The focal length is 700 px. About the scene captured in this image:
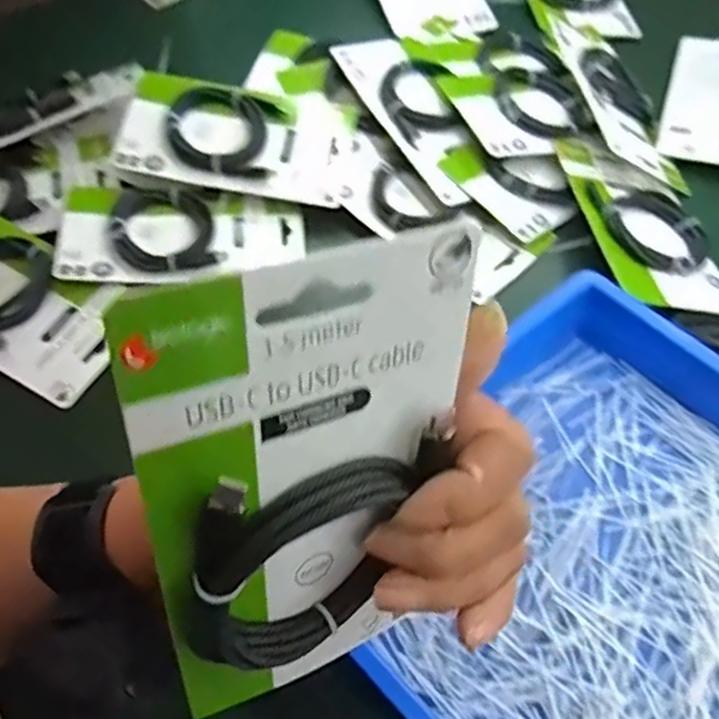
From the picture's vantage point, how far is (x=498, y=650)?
36.0 cm

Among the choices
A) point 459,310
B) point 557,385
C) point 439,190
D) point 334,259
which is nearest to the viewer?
point 334,259

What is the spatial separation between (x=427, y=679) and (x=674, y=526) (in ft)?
0.55

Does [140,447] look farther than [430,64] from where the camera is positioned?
No

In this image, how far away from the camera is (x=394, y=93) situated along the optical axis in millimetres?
592

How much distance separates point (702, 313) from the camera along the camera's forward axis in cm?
48.5

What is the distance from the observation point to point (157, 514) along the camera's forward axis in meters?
0.19

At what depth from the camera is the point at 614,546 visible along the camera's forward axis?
0.40m

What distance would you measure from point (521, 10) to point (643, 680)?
674 mm

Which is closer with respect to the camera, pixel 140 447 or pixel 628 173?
pixel 140 447

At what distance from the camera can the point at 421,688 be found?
349mm

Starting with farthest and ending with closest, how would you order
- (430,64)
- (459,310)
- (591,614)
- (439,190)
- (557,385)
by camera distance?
1. (430,64)
2. (439,190)
3. (557,385)
4. (591,614)
5. (459,310)

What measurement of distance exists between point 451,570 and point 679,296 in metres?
0.34

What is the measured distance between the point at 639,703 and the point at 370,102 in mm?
478

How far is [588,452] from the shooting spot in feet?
1.43

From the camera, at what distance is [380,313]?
0.19m

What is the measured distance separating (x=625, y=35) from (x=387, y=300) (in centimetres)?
67.0

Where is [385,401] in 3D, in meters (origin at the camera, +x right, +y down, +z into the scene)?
(0.008, 0.013, 0.206)

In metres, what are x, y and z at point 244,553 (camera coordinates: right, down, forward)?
(-0.033, 0.056, 0.198)

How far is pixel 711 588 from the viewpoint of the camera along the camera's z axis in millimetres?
374

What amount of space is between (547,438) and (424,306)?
277 mm

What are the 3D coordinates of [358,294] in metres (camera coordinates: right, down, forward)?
(0.000, -0.016, 0.179)

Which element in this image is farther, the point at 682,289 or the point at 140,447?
the point at 682,289
